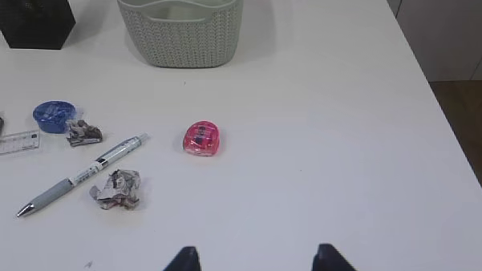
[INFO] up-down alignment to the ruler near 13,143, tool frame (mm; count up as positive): -74
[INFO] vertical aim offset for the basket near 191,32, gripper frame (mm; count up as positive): 32
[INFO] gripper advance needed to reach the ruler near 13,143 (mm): 313
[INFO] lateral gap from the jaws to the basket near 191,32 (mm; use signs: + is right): -68
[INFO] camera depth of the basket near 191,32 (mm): 474
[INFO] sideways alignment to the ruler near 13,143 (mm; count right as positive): -255
